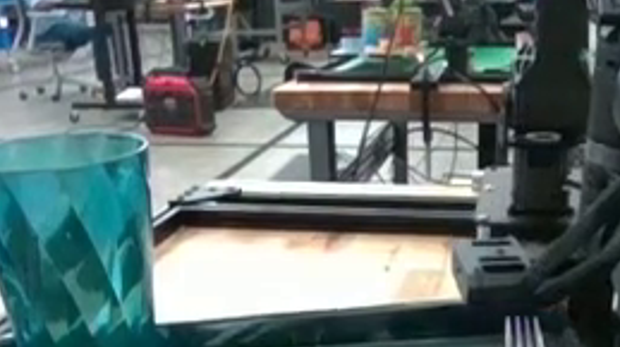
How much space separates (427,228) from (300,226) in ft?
0.414

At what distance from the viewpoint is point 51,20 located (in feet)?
18.187

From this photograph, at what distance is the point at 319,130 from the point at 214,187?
949mm

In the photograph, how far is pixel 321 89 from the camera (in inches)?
66.04

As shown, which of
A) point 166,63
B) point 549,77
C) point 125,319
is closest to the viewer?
point 125,319

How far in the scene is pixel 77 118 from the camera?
15.905ft

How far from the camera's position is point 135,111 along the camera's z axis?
502.9 centimetres

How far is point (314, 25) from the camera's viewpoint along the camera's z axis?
202.08 inches

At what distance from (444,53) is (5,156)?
141.4cm

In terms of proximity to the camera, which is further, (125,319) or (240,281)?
(240,281)

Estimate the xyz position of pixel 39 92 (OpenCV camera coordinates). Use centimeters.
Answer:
(-176.2, -51.4, 553.9)

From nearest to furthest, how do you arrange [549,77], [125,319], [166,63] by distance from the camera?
[125,319] → [549,77] → [166,63]

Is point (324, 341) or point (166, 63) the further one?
point (166, 63)

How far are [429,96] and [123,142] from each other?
116.4 cm

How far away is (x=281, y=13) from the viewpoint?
529.7 centimetres

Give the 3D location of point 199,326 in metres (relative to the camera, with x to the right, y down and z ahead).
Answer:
(-0.071, 0.101, 0.514)

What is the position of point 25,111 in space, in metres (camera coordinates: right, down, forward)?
(-1.799, -0.375, 5.360)

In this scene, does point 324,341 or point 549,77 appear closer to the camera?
point 324,341

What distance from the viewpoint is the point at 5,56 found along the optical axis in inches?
224.69

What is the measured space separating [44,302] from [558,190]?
0.473 m

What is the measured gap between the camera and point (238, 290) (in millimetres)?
632

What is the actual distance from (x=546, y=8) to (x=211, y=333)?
14.17 inches

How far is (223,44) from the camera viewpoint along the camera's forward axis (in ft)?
16.442
